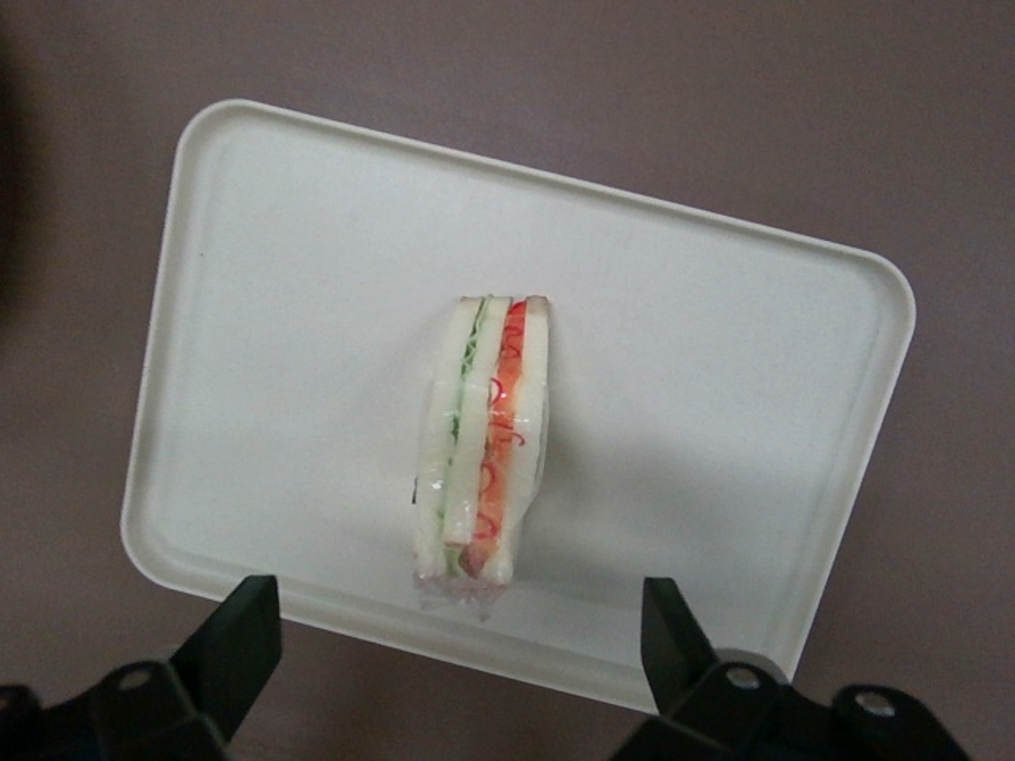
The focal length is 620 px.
**Can I get the width of the tray in metres? Leave out the unit.**
0.268

**What does the tray measure lengthwise in metres? Leave out the unit.**
0.381

